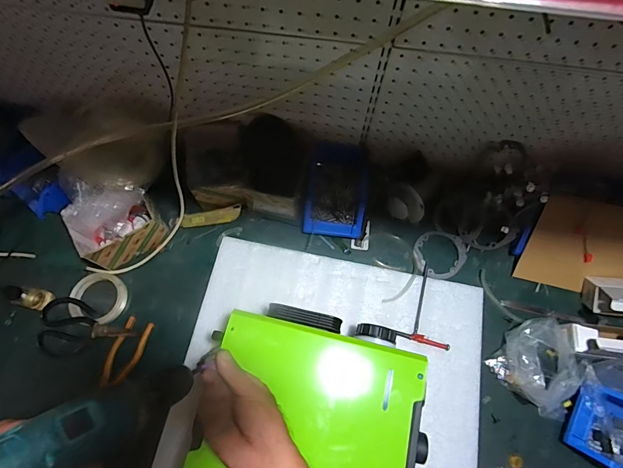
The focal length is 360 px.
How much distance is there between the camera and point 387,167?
0.71m

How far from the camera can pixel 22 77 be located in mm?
679

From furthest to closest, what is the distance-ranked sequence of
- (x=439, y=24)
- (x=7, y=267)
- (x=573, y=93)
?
(x=7, y=267)
(x=573, y=93)
(x=439, y=24)

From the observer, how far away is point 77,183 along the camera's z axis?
22.87 inches

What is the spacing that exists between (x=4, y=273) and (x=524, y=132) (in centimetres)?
100.8

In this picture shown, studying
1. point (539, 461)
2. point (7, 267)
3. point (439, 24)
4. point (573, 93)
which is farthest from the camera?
point (7, 267)

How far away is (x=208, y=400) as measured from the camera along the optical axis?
1.355 feet

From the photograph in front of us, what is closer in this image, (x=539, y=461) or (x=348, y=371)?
(x=348, y=371)

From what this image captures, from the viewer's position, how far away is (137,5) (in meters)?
0.43

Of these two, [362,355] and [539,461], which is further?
[539,461]

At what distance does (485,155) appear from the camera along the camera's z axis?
697mm

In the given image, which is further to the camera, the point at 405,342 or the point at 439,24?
the point at 405,342

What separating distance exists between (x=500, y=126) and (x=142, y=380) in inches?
30.41

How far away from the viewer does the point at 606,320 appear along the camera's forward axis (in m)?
0.69

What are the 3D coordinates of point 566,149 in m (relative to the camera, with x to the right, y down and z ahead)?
(0.472, -0.156, 0.662)

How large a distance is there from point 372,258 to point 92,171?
0.55 metres

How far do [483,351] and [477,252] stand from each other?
0.19m

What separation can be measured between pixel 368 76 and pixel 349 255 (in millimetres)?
337

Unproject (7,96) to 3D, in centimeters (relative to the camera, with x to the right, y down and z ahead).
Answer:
(-61.1, -27.6, 72.4)

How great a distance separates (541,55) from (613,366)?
1.687 feet

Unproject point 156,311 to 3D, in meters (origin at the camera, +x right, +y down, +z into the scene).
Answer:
(-0.294, 0.147, 0.685)

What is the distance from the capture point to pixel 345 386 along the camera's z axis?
0.52 metres

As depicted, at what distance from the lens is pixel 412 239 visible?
0.74 m
